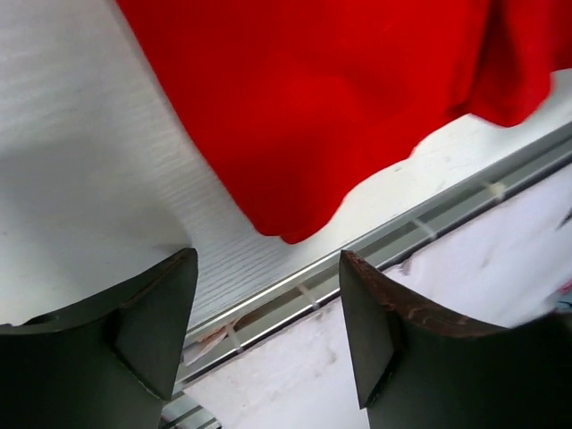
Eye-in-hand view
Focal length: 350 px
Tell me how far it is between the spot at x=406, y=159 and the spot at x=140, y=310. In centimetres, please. approx. 13.1 cm
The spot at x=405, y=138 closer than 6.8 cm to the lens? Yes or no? no
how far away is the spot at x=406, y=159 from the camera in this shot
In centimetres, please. approx. 16.4 cm
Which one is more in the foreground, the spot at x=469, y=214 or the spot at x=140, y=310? the spot at x=140, y=310
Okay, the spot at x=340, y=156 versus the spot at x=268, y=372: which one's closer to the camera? the spot at x=340, y=156
